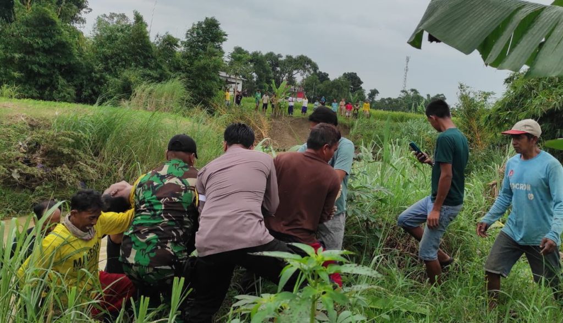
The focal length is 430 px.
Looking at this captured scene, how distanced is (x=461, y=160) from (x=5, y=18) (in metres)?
26.6

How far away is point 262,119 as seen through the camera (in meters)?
17.5

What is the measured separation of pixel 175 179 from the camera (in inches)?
111

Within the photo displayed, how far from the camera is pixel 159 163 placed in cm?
718

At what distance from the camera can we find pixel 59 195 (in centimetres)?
670

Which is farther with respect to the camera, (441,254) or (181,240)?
(441,254)

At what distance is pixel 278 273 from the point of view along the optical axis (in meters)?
2.54

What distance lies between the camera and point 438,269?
11.2ft

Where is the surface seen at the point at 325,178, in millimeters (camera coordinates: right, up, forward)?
(278, -103, 2723)

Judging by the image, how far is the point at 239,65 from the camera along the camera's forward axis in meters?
25.3

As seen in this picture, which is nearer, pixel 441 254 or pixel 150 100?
pixel 441 254

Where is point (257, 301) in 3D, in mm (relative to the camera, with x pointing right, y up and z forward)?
(-93, -545, 1688)

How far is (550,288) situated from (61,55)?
15682 millimetres

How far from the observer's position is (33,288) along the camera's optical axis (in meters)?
2.24

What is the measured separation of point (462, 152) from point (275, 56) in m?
66.6

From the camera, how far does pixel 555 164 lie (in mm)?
2996

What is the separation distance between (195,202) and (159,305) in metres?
0.75

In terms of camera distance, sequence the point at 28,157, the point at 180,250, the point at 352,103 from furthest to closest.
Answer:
the point at 352,103, the point at 28,157, the point at 180,250

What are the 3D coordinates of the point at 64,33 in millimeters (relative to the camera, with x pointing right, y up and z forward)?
(-7207, 4228, 14391)

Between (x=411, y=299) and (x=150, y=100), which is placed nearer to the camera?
(x=411, y=299)

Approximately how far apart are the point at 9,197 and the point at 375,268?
18.9 feet

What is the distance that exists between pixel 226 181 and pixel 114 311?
1.26 meters

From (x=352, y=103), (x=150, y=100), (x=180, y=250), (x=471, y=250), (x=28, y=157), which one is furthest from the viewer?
(x=352, y=103)
